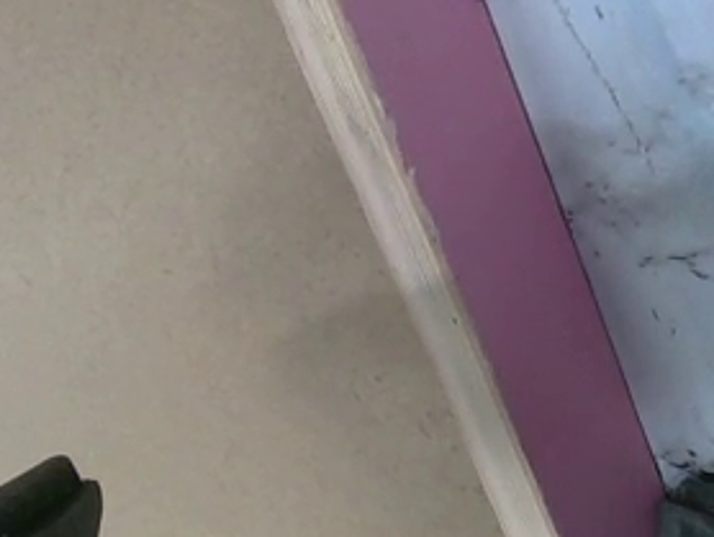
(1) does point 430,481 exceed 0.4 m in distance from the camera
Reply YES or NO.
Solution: NO
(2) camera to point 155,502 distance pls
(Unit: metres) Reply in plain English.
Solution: Close to 0.240 m.
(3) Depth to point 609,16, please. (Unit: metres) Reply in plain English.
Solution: Roughly 0.117 m.
